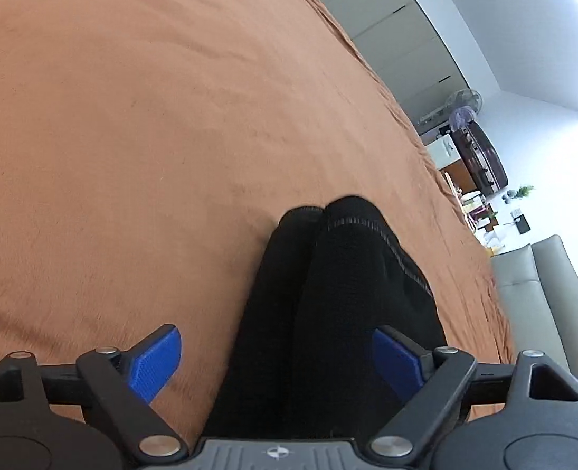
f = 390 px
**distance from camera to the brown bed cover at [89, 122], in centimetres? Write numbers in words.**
Twenty-three centimetres.

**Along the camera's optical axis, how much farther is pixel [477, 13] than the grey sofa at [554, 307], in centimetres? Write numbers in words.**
One hundred ten centimetres.

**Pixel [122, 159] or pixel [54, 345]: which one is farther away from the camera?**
Pixel [122, 159].

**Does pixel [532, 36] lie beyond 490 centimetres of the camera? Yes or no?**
No.

